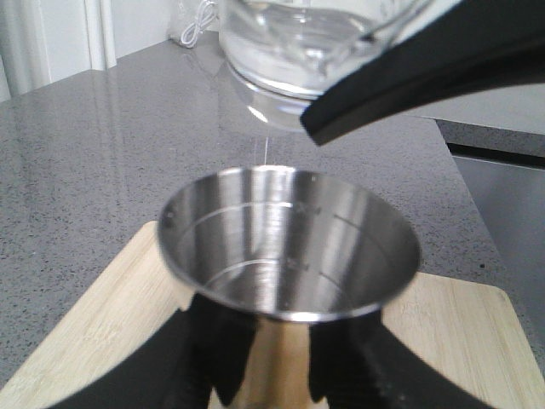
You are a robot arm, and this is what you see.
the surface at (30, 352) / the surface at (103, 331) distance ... 46 millimeters
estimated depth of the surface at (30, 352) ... 246 millimeters
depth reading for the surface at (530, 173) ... 730 millimeters
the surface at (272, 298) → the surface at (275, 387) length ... 47 millimeters
